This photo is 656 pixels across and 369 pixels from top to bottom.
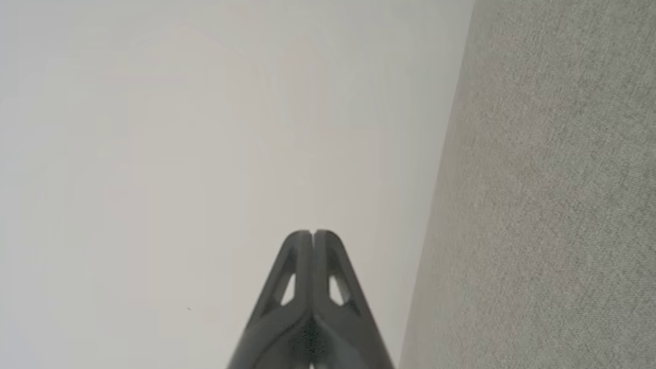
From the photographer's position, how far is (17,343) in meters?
0.689

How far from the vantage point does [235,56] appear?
578mm

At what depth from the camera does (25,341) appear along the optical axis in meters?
0.686

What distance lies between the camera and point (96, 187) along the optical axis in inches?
23.70

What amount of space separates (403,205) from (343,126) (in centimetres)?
16.1

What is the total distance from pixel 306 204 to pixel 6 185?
1.310ft

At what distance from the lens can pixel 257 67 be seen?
23.07 inches

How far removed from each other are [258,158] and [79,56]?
25.2 cm

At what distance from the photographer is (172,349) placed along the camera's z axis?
0.706 m

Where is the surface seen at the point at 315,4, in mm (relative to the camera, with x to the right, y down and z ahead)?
(-15, -214, 560)

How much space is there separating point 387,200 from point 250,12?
32.1 centimetres

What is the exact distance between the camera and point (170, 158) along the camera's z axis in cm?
61.6

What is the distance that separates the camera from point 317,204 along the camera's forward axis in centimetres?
67.6

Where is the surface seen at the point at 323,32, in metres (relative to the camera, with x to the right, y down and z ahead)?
(-0.006, -0.186, 0.577)

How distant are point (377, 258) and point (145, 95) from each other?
41.6 cm

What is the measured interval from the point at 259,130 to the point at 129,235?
231 millimetres

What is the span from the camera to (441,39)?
59.5 cm

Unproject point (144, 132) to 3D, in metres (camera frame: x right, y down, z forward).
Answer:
(-0.239, -0.067, 0.600)
